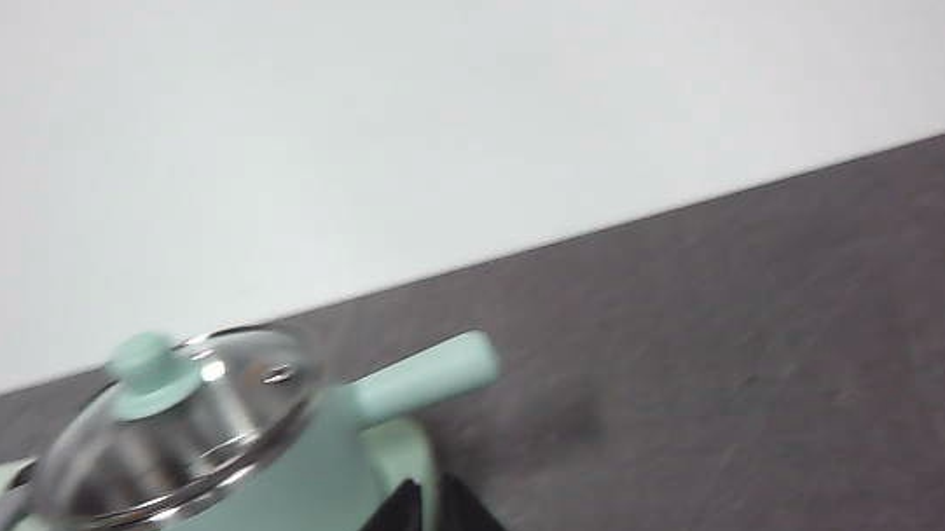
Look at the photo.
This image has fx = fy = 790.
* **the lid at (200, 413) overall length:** 15cm
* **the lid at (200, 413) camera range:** 38cm
